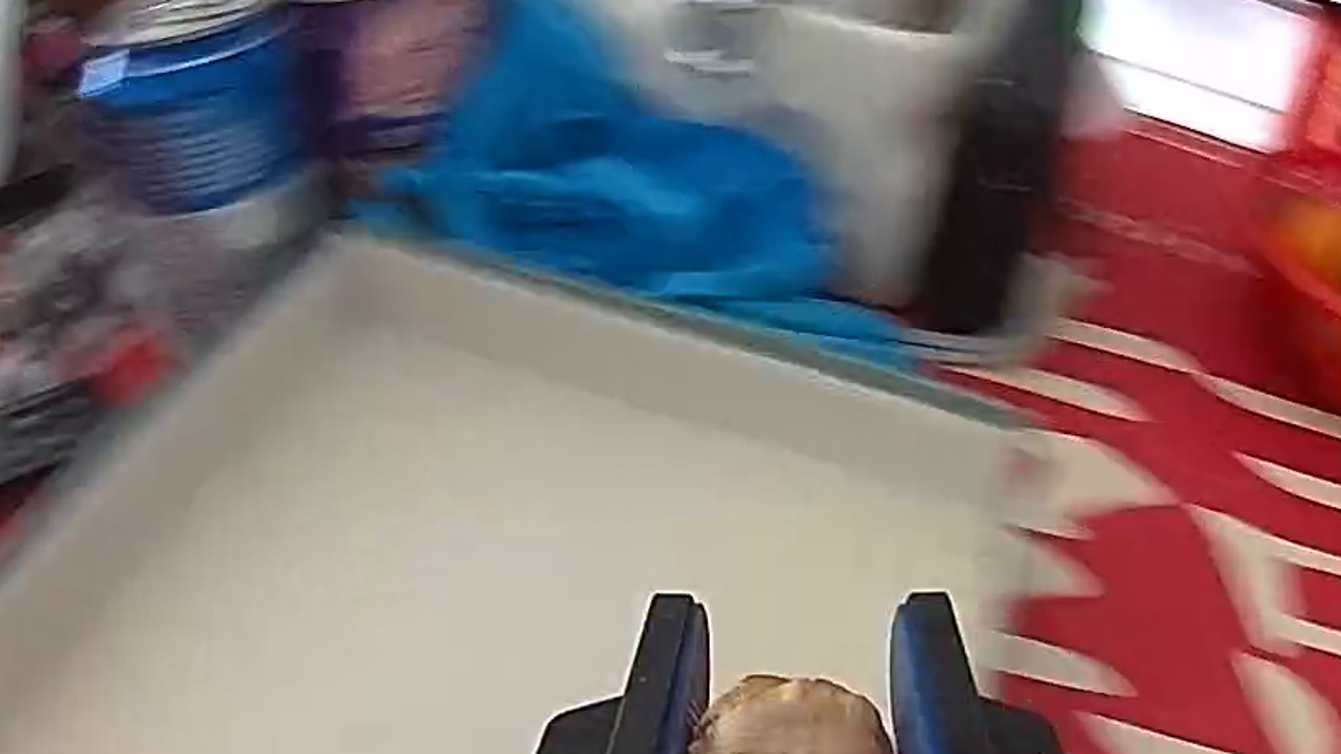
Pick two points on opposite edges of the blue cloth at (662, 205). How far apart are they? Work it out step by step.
Actual span: about 15.7 cm
Opposite edges: (460, 88), (897, 341)
Apparent span = sqrt((897 - 460)^2 + (341 - 88)^2) = 505 px
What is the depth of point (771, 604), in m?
0.241
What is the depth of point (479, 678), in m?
0.214
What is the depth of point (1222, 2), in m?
1.441
